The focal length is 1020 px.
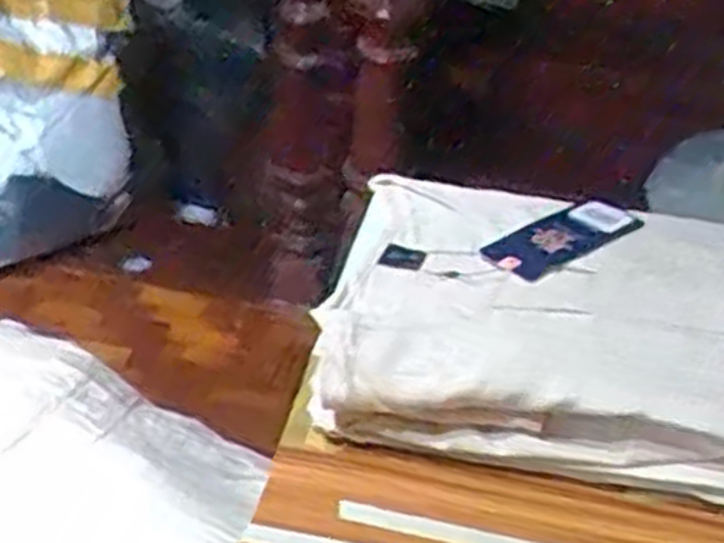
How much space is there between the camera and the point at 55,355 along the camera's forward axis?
0.925 m

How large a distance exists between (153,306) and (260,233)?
272mm

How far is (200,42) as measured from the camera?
6.563ft

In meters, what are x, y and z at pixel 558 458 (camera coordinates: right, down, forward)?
(0.108, 0.103, 0.562)

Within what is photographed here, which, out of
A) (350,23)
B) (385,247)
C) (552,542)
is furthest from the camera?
(350,23)

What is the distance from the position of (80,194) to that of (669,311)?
1398 millimetres

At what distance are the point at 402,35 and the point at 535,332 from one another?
0.928m

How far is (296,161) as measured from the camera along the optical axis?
187.5 cm

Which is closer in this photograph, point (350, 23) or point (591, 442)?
point (591, 442)

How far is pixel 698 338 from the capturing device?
58.0 cm

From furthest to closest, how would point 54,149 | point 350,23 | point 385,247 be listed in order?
point 54,149 → point 350,23 → point 385,247

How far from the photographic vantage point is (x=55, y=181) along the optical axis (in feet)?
5.884

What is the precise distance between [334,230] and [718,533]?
141.3 cm

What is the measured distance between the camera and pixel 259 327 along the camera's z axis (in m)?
1.817

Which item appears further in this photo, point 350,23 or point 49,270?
point 49,270

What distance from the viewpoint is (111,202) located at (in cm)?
180.7

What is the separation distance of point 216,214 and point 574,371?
167.2 centimetres

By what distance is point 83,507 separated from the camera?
76.6cm

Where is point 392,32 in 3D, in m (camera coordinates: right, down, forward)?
(0.043, -0.337, 1.443)

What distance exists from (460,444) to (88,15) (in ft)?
4.860

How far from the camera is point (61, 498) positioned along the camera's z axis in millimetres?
767

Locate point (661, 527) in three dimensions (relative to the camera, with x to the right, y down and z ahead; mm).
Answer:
(160, 137, 544)

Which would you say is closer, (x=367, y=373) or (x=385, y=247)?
(x=367, y=373)
